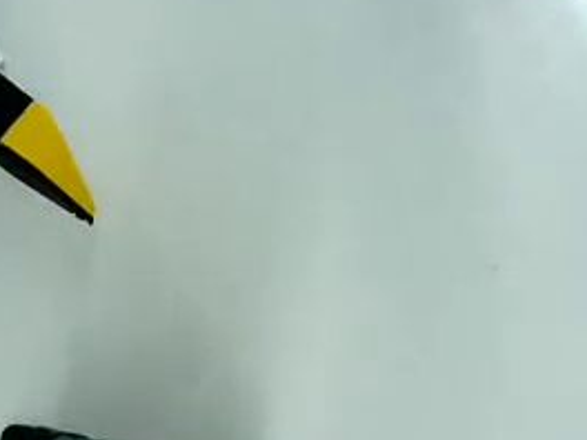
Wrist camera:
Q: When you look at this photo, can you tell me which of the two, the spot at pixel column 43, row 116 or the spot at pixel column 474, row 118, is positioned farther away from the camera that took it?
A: The spot at pixel column 474, row 118
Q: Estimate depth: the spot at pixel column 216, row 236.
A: Roughly 20.9 cm
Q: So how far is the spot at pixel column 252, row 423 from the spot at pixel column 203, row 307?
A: Roughly 5.3 cm
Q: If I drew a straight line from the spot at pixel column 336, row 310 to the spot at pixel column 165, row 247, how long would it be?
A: Roughly 8.0 cm
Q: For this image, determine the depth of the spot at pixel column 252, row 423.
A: Roughly 17.8 cm
